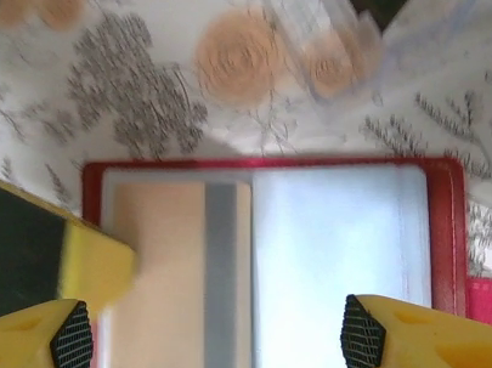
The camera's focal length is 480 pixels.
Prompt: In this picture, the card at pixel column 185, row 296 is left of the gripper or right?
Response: left

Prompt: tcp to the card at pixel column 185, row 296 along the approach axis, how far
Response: about 7.1 cm

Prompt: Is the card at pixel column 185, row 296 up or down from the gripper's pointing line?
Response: down

